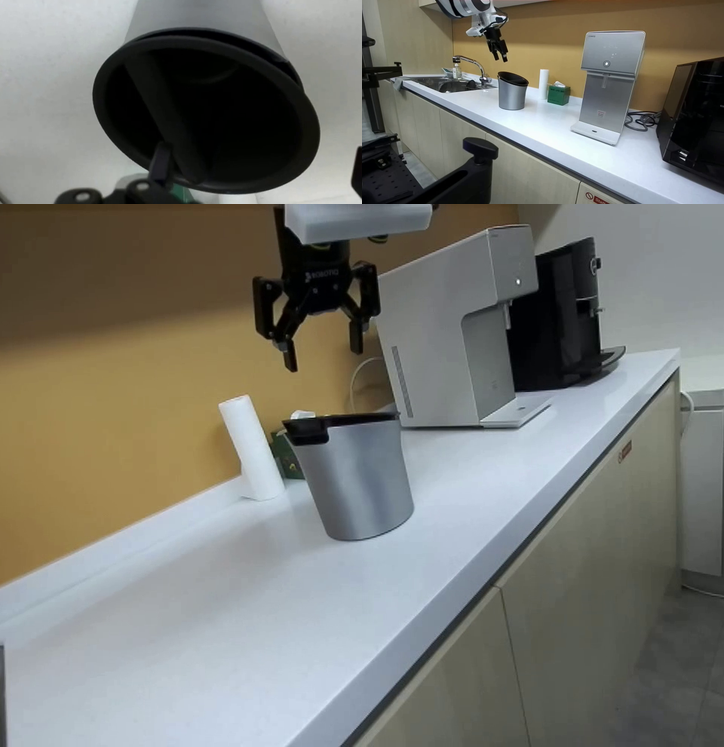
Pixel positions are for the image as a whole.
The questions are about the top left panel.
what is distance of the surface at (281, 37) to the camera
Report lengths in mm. Approx. 402 millimetres.
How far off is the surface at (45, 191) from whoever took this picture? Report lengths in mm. Approx. 601 millimetres.
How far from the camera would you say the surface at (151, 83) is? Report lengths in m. Approx. 0.251 metres.
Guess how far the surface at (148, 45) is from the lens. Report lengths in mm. Approx. 220 millimetres.
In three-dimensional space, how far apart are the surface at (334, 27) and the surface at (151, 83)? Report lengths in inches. Approx. 10.2 inches.
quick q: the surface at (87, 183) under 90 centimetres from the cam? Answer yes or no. Yes.
